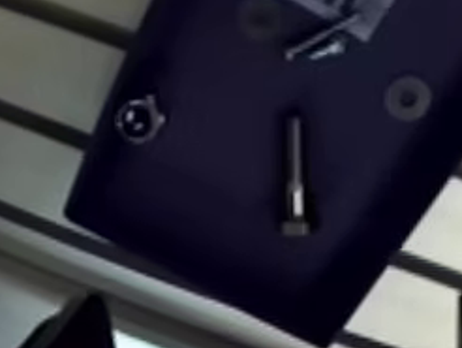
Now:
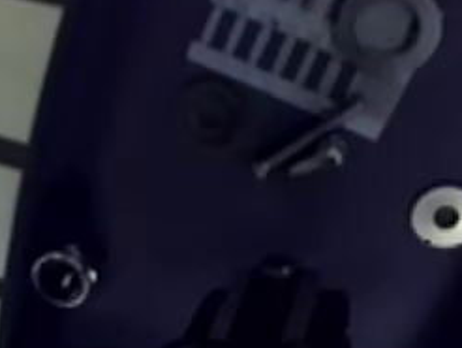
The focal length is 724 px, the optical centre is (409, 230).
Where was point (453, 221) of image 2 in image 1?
[412, 102]
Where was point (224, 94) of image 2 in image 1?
[272, 2]
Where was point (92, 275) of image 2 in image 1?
[161, 119]
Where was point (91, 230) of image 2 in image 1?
[164, 90]
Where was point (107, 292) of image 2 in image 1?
[169, 136]
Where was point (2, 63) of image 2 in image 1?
out of view
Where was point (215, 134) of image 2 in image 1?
[262, 27]
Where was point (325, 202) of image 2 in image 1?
[329, 82]
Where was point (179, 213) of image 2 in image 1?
[228, 82]
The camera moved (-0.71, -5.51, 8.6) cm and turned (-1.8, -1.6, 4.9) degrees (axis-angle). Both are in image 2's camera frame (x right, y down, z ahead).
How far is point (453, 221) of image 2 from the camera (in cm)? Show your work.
Same point in image 1: (412, 102)
Lens distortion: small
Corrected for the turn = (412, 102) rotated by (1.8, 1.6, -4.9) degrees = (420, 78)
Shift in y = 78 − 221 = -143 px
Pixels from centre = 78 − 230 = -152 px
Depth = (focal length × move down − pixels from centre × move ahead) / shift = (724 × (-5.51) − (-152) × 8.6) / (-143) = (-3989.24 − (-1307.2)) / (-143) = -2682.04 / (-143) = 18.8 cm
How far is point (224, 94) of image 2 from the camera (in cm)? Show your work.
Same point in image 1: (272, 2)
Lens distortion: too large to triangulate
Depth ≈ 16.5 cm
